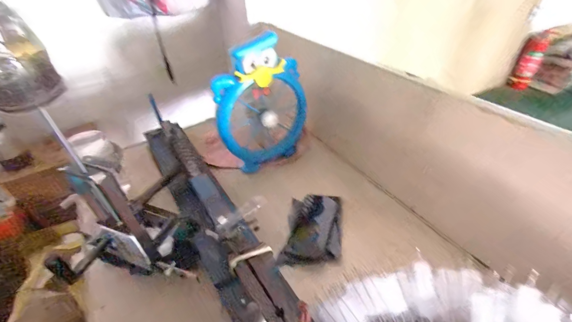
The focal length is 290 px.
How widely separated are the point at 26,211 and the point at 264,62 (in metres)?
1.023

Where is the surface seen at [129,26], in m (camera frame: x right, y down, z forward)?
(-0.545, -0.468, 1.014)

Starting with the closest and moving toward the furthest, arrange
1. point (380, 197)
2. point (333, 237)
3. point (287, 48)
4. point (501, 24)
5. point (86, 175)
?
point (86, 175) → point (333, 237) → point (380, 197) → point (287, 48) → point (501, 24)

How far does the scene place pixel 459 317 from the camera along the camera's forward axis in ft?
1.124

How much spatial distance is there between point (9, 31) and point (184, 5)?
0.812 m

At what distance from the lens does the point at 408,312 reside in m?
0.360

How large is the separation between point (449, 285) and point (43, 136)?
1.219 metres

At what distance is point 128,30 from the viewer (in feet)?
3.421

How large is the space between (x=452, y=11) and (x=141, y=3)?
5.694ft

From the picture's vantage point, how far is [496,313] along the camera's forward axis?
0.317 m

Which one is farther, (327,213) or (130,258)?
(327,213)

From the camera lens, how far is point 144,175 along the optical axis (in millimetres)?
778

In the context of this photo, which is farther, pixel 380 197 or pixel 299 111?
pixel 299 111

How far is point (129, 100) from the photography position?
1.196 m

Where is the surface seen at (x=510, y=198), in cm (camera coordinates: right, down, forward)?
(33.4, 5.5, 43.4)

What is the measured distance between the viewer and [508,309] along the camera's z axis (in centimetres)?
31.2

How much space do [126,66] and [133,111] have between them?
0.808ft

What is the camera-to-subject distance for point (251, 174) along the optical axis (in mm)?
759

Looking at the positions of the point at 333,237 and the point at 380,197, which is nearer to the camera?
the point at 333,237

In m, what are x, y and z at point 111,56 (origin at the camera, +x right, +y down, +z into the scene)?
(-0.595, -0.357, 0.992)

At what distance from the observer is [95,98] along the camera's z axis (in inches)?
44.10

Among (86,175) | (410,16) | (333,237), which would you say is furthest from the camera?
(410,16)

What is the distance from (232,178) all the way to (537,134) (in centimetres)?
60.5
